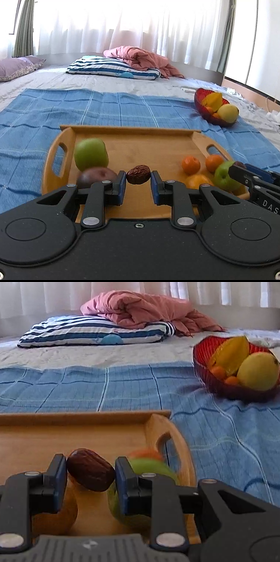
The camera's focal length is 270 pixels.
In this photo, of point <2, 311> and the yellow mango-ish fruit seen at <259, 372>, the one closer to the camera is the yellow mango-ish fruit seen at <259, 372>.
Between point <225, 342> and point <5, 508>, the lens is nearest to point <5, 508>.
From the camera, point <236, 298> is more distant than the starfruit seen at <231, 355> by 105.9 cm.
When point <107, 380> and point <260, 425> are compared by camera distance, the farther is point <107, 380>.
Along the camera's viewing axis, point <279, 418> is 43.3 cm out.
